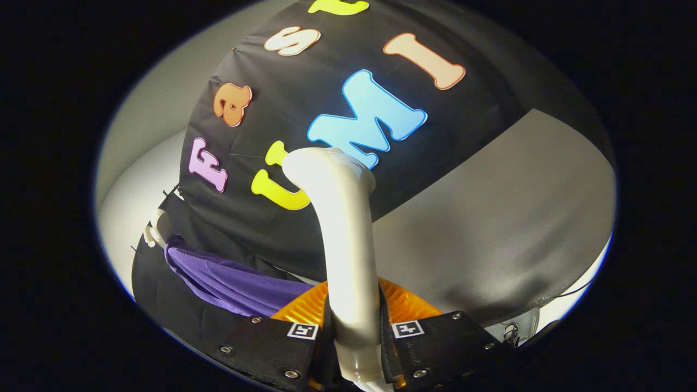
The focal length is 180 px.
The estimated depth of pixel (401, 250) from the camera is 31.7 cm.
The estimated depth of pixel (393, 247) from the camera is 33.6 cm.
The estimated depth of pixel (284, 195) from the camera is 76.4 cm.
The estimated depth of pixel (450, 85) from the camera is 40.4 cm.
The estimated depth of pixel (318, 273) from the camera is 99.6 cm.
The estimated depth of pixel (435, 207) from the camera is 31.0 cm.
